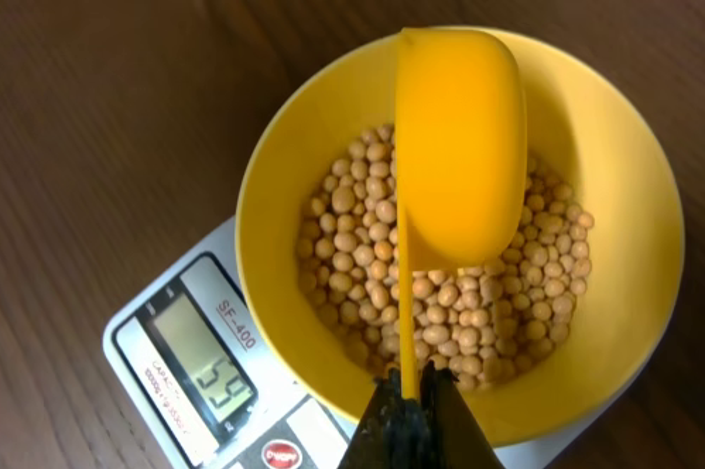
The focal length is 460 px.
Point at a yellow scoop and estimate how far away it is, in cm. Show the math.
Location: (459, 96)
Edges: (399, 213), (520, 213)
Apparent span = 520 − 399 = 121 px
Real span ≈ 3.0 cm
Distance = focal length × real span / apparent span = 460 × 3.0 / 121 = 11.4 cm
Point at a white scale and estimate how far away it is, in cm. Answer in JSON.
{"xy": [253, 440], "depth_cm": 17.0}
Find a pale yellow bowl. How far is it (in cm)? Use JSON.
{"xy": [592, 139], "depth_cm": 13.8}
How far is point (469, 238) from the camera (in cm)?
11.0
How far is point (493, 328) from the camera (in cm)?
14.9
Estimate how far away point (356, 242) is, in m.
0.15
